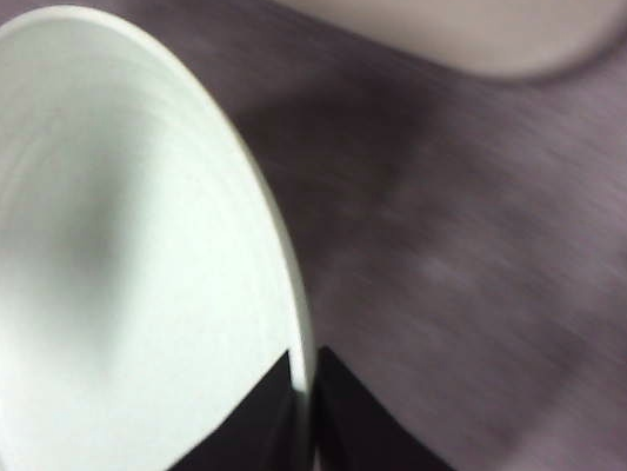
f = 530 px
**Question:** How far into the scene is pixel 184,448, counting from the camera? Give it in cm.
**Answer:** Pixel 184,448 sits about 14.3 centimetres away.

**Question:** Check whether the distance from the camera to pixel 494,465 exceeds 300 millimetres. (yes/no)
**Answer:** No

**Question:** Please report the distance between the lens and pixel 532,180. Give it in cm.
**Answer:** Estimated at 20.3 centimetres.

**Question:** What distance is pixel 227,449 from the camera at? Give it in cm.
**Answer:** Pixel 227,449 sits about 7.9 centimetres away.

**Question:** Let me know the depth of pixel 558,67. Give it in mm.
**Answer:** It's about 187 millimetres away.

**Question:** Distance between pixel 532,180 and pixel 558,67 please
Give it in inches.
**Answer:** Somewhere around 1.6 inches.

